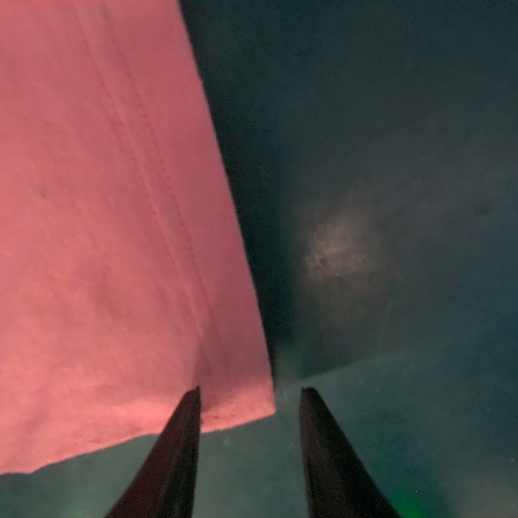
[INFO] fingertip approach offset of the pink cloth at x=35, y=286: 0.010m
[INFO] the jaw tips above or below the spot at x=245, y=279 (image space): Below
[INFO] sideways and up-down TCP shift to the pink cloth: Left: 0.060m; up: 0.038m
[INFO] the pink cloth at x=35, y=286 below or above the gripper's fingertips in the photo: Above
